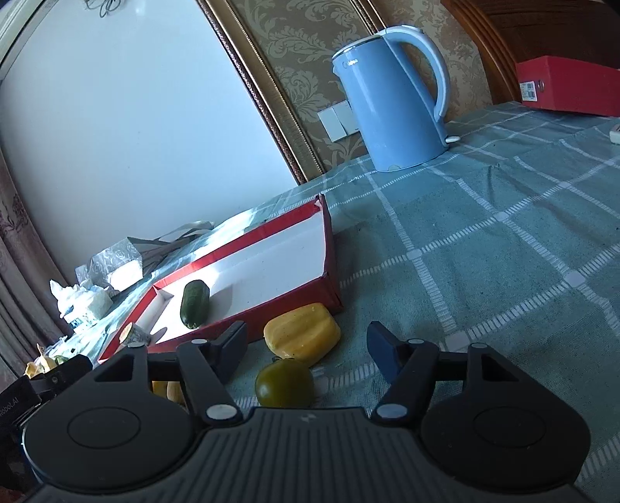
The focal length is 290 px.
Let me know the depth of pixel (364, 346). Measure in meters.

Around 0.177 m

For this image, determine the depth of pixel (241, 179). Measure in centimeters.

Around 81.9 cm

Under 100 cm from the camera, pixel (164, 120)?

Yes

